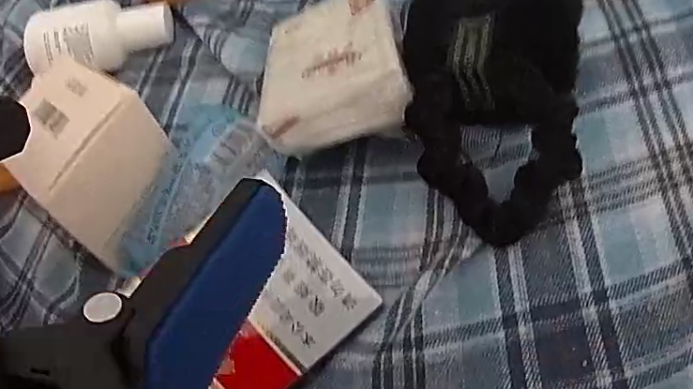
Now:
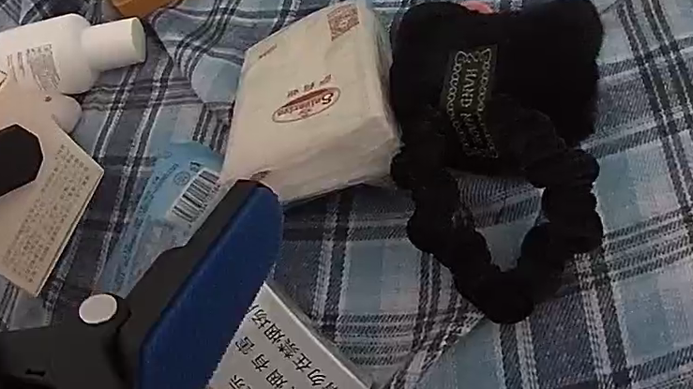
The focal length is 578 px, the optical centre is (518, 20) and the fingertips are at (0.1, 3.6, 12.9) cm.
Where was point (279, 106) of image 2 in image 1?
[307, 67]
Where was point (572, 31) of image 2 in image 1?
[557, 5]
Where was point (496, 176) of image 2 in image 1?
[492, 125]
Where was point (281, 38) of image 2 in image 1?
[305, 16]
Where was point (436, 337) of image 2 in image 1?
[440, 260]
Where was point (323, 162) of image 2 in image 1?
[346, 112]
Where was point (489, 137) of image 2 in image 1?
[488, 90]
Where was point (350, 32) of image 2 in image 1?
[367, 8]
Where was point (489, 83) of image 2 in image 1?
[488, 46]
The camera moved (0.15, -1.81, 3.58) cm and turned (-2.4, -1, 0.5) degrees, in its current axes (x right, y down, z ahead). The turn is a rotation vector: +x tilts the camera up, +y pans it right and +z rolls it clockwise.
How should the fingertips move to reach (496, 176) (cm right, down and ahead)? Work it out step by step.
Same point in image 1: (492, 125)
Lens distortion: small
Without the rotation = (492, 125) rotated by (2.4, 1, -0.5) degrees = (503, 100)
Disparity in y = 100 - 176 = -76 px
Pixels from centre = 100 - 20 = 80 px
Depth = (focal length * move down - pixels from centre * move ahead) / disparity = (578 * (-1.81) - 80 * 3.58) / (-76) = (-1046.18 - 286.4) / (-76) = -1332.58 / (-76) = 17.5 cm
Right of the camera: about -0.7 cm
Down from the camera: about 4.9 cm
Offset = (right, down, depth) - fingertips = (-0.7, 4.9, 17.5) - (0.1, 3.6, 12.9) = (-0.8, 1.3, 4.6) cm
If I closed now, would that point be between the fingertips? no
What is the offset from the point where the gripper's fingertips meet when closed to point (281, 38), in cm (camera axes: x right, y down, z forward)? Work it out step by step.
Same point in image 1: (305, 16)
Lens distortion: large, but it has little effect on this depth
Without the rotation = (305, 16) rotated by (2.4, 1, -0.5) degrees = (316, -6)
Disparity in y = -6 - 38 = -44 px
Pixels from centre = -6 - 20 = -26 px
Depth = (focal length * move down - pixels from centre * move ahead) / disparity = (578 * (-1.81) - (-26) * 3.58) / (-44) = (-1046.18 - (-93.08)) / (-44) = -953.1 / (-44) = 21.7 cm
Right of the camera: about -9.5 cm
Down from the camera: about 0.7 cm
Offset = (right, down, depth) - fingertips = (-9.5, 0.7, 21.7) - (0.1, 3.6, 12.9) = (-9.6, -2.9, 8.8) cm
If I closed now, would that point be between the fingertips? no
